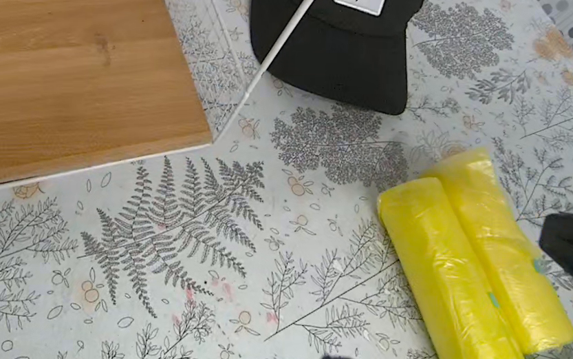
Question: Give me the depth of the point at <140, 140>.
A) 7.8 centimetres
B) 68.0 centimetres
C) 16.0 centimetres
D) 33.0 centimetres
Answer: D

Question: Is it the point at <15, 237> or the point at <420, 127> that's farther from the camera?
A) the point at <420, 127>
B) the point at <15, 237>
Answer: A

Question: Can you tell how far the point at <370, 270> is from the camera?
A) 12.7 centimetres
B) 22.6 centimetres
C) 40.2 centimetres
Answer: C

